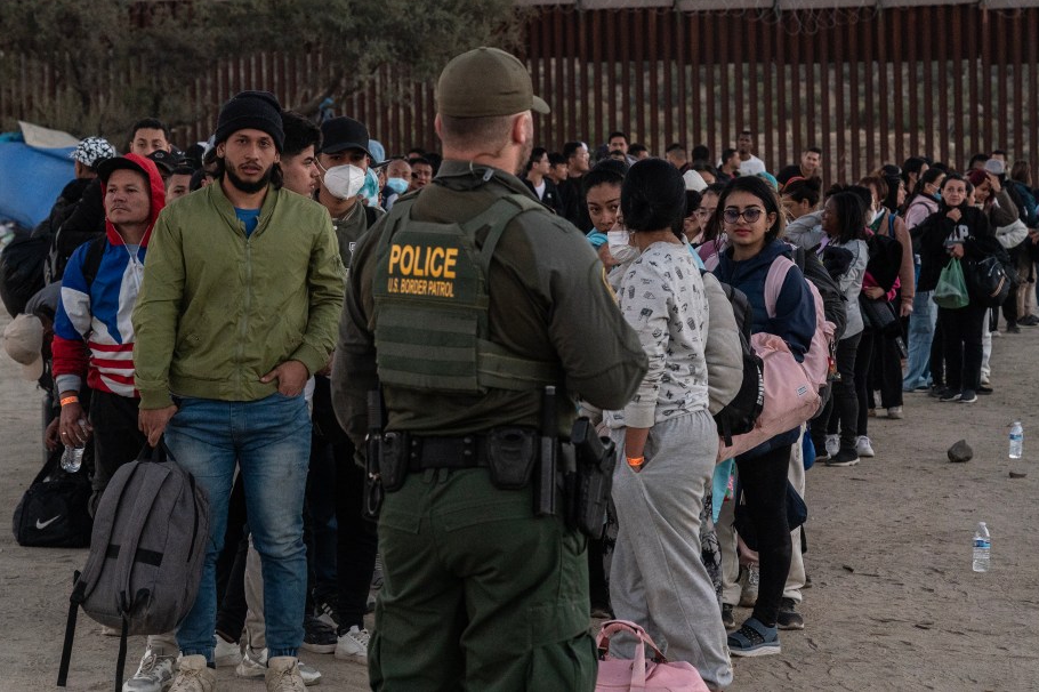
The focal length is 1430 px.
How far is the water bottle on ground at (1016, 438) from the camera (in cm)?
948.4
